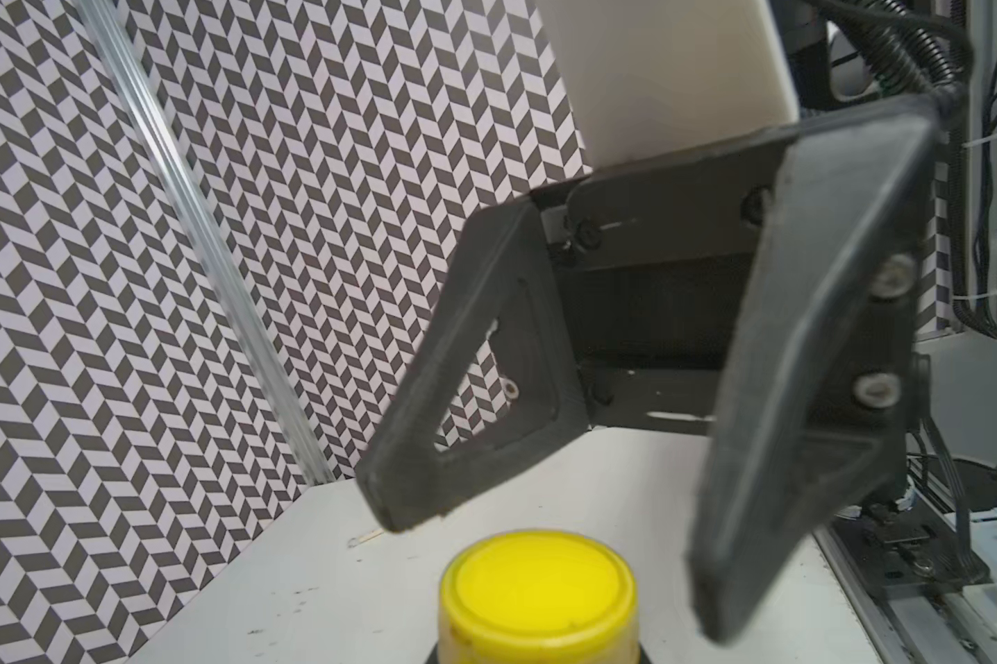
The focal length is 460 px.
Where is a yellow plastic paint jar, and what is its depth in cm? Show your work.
Position in the image: (539, 628)
Opposite edges: (438, 651), (638, 651)
Apparent size = 638 - 438 = 200 px
Physical size ~ 3.0 cm
Depth = focal length * physical size / apparent size = 460 * 3.0 / 200 = 6.9 cm
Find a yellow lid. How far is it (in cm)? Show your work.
Position in the image: (539, 588)
Opposite edges: (441, 599), (635, 589)
Apparent size = sqrt((635 - 441)**2 + (599 - 589)**2) = 194 px
Physical size ~ 3.0 cm
Depth = focal length * physical size / apparent size = 460 * 3.0 / 194 = 7.1 cm
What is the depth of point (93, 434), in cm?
53.8
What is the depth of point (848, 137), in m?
0.079
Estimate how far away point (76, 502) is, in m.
0.510
